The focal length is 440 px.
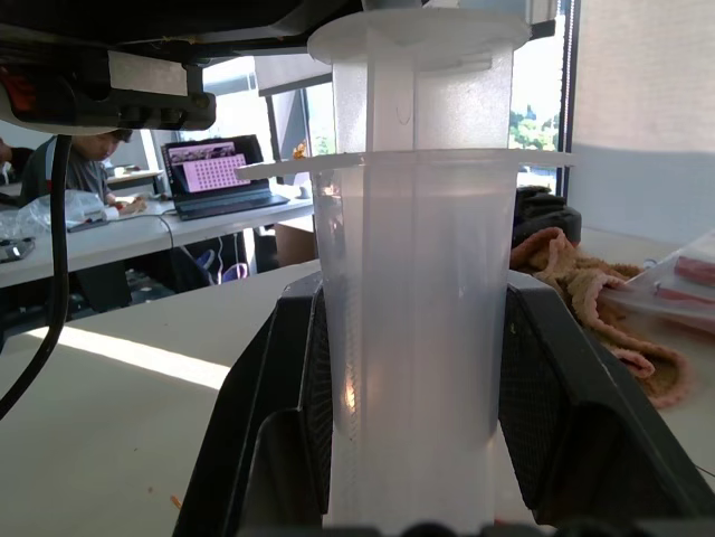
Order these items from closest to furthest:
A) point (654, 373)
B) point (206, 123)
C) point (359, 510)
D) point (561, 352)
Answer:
1. point (561, 352)
2. point (359, 510)
3. point (206, 123)
4. point (654, 373)

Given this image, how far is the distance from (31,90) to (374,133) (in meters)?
0.074

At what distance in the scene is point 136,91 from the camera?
9.7cm

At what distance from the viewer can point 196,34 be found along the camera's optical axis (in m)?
0.079

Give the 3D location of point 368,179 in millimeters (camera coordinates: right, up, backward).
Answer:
(2, 14, -72)

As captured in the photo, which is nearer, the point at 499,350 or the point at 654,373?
the point at 499,350

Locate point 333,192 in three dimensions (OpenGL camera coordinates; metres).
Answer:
(-0.003, 0.013, -0.076)

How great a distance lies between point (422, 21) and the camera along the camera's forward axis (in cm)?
6.9

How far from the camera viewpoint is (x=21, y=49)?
0.278 ft

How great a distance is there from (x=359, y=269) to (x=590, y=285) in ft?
1.186

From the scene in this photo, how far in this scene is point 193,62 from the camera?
0.358ft

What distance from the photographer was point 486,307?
0.252ft

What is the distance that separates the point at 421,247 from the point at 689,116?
865 mm

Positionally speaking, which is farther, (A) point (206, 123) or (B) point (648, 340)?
(B) point (648, 340)

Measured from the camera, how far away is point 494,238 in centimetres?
7.5

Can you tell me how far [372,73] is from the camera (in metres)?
0.073

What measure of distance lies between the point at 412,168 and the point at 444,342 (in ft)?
0.098

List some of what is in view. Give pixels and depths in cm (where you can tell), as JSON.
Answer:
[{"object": "tan cloth", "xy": [581, 280], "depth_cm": 39.7}, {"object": "laptop", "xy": [219, 172]}]
